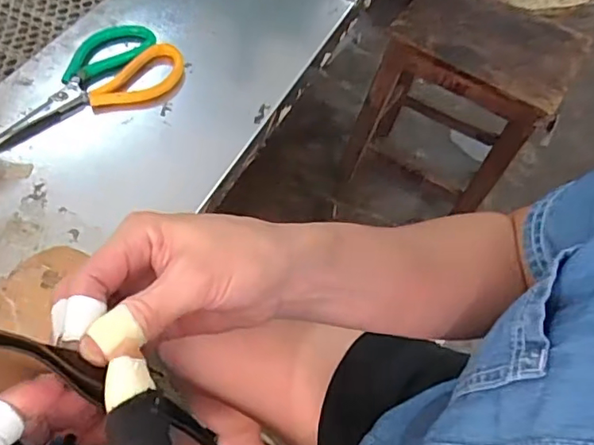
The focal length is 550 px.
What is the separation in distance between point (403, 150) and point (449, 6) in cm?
47.7

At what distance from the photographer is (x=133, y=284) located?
0.262 metres

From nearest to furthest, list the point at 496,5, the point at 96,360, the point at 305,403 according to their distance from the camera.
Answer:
the point at 96,360
the point at 305,403
the point at 496,5

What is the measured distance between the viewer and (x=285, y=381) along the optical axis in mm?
547

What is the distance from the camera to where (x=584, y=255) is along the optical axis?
26.6 centimetres

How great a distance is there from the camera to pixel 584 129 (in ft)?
5.150

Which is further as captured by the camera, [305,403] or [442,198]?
[442,198]

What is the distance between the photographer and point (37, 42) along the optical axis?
55.5cm

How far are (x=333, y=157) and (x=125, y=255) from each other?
124.9cm

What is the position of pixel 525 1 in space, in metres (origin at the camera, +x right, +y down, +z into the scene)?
(0.633, -0.626, 1.612)

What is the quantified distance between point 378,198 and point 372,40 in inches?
25.52

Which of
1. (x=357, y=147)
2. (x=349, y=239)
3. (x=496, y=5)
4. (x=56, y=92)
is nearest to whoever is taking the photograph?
(x=349, y=239)

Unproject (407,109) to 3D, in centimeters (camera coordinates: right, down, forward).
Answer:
(27.8, -29.3, 144.6)

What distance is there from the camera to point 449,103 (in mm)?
1520

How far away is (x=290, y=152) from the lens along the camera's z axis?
1.431m

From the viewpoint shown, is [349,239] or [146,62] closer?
[349,239]

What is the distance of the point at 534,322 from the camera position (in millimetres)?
261

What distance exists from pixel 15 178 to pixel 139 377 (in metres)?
0.292

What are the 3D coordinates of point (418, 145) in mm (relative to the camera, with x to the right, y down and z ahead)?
(315, -206, 1496)

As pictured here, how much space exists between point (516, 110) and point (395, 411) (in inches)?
27.30

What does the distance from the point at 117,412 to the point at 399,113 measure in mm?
1330

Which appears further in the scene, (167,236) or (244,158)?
(244,158)

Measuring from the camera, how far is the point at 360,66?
1.823 meters
